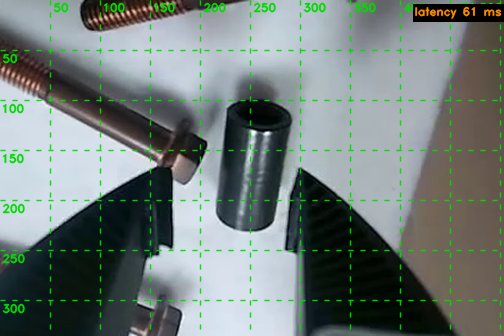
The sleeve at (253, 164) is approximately 1.7 centimeters in width.
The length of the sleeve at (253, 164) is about 3.7 centimeters.
